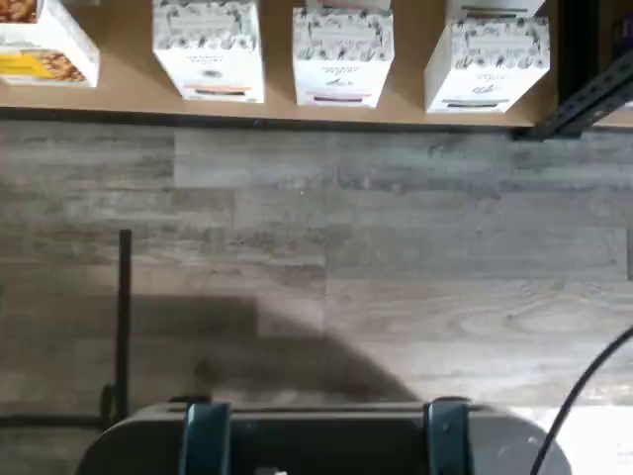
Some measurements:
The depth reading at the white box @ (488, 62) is 72.1 centimeters.
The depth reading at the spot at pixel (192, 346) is 93.8 centimeters.
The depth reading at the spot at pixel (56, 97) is 89.4 centimeters.
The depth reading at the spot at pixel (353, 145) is 97.1 centimeters.
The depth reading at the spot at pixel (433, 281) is 95.4 centimeters.
